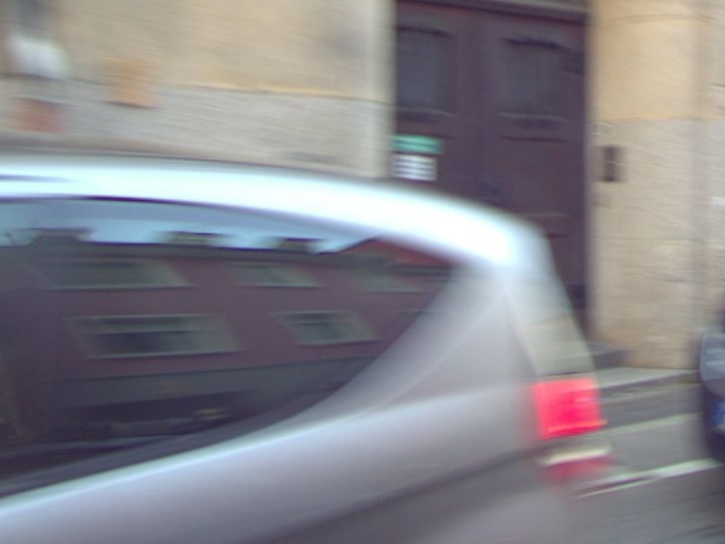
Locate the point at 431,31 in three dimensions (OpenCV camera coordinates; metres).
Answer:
(0.47, -1.57, 6.80)

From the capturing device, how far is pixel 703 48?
680 centimetres

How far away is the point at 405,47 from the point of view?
665 cm

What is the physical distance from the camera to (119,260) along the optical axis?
5.94 feet

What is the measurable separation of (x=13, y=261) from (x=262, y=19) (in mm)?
3734

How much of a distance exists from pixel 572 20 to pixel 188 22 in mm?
3249

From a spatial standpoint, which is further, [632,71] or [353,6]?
[632,71]

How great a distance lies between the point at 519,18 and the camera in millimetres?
7055

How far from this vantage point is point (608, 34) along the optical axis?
7.19 metres

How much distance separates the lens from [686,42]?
22.3ft

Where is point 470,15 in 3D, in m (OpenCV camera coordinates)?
(0.75, -1.70, 6.86)

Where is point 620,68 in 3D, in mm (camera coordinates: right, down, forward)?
(1871, -1411, 7071)

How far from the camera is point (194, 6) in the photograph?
5159mm

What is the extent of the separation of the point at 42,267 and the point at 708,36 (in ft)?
19.9

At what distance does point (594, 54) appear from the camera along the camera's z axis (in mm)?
7319

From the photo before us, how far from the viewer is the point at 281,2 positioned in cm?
534

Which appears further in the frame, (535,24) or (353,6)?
(535,24)

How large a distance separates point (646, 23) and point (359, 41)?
2.40m

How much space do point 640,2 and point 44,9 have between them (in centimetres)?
396

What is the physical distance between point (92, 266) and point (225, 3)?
3628mm
